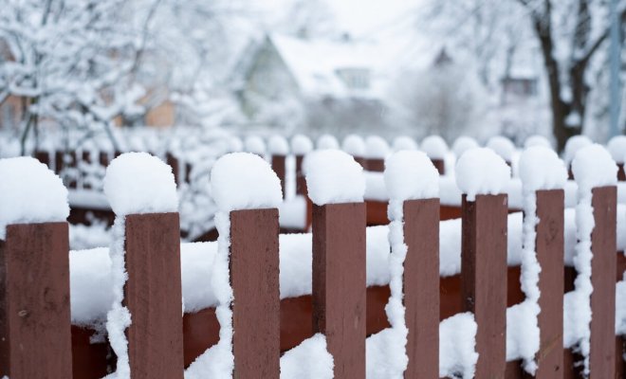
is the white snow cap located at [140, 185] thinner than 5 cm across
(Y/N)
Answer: N
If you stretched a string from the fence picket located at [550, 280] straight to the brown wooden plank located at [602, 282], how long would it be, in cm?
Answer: Approx. 18 cm
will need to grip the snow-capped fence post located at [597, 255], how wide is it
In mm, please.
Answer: Approx. 88 mm
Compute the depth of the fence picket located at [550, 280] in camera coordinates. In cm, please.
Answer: Approx. 218 cm
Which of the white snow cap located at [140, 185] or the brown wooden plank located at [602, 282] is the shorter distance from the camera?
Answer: The white snow cap
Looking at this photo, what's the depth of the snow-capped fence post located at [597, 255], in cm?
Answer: Approx. 227 cm
